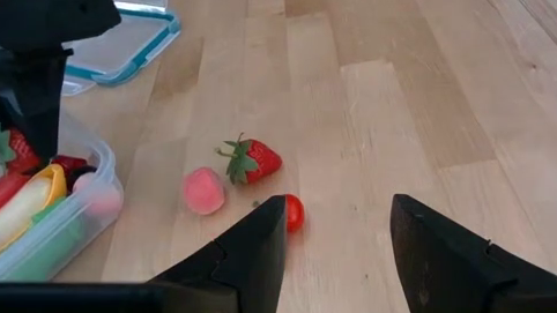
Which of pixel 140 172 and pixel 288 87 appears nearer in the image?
pixel 140 172

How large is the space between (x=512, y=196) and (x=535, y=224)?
22mm

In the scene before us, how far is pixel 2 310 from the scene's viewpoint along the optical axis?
3.7cm

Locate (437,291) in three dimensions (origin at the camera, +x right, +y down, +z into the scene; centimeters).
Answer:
(3.3, 2.8, 7.4)

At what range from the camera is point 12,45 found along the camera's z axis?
8.51 inches

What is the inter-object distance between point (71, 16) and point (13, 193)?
5.88 inches

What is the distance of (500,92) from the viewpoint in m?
0.285

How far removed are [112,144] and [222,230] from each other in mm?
149

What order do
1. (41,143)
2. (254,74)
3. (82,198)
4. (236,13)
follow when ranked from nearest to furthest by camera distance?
(82,198), (41,143), (254,74), (236,13)

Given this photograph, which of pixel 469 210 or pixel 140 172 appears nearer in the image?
pixel 469 210

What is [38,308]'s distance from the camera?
0.037m

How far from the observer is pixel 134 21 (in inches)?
18.47

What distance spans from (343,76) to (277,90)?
2.41 inches

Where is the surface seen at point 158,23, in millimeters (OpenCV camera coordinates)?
(-141, -158, 453)

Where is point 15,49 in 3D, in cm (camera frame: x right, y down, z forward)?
(-14.7, -6.0, 21.9)

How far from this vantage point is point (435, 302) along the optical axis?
7.6 centimetres

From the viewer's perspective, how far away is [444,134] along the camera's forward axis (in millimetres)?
272

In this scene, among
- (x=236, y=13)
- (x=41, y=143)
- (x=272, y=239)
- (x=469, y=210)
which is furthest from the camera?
(x=236, y=13)

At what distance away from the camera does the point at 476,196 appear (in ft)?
0.775

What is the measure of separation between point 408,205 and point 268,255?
0.132ft

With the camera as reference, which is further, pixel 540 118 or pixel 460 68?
pixel 460 68

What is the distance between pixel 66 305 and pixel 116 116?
36.3cm

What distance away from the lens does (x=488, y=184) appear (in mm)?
239
